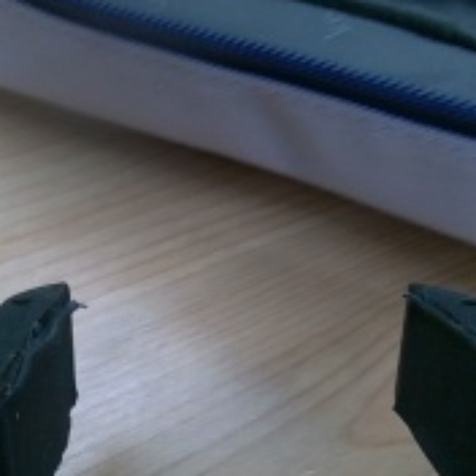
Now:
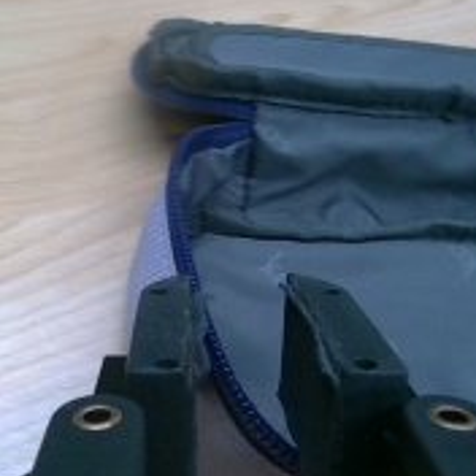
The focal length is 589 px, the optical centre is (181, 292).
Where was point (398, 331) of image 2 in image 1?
out of view
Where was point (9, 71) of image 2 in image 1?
out of view
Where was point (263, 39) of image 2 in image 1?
out of view
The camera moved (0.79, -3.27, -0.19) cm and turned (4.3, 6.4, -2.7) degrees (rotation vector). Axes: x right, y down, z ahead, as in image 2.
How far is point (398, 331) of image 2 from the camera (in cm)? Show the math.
Same point in image 1: out of view, so can't triangulate
Estimated depth ≈ 16.8 cm
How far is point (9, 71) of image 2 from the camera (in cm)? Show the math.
Same point in image 1: out of view, so can't triangulate
Estimated depth ≈ 23.5 cm
